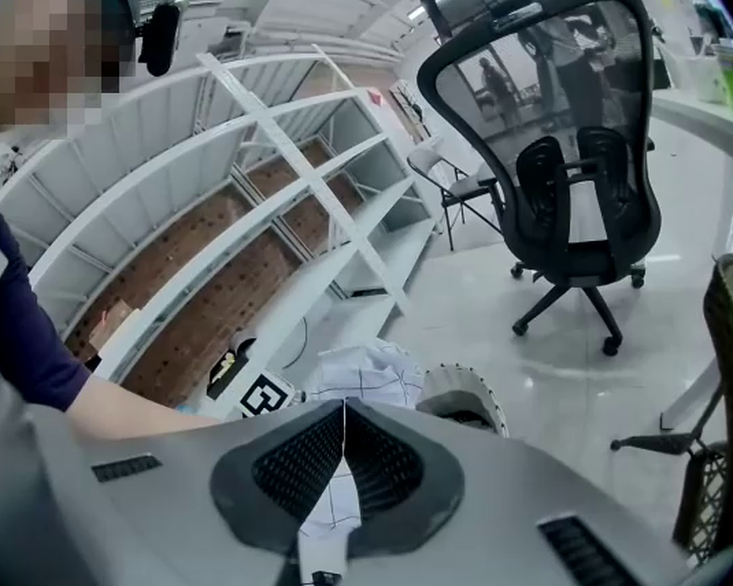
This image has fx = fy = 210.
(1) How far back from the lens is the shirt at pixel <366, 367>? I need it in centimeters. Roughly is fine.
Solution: 29
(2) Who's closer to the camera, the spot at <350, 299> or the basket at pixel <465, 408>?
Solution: basket at pixel <465, 408>
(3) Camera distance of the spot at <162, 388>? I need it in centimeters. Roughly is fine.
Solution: 82
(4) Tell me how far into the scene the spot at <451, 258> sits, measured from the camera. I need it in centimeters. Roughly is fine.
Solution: 149
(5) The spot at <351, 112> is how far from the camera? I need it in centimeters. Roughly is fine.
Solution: 142
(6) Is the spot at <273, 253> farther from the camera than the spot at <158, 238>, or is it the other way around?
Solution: spot at <273, 253>
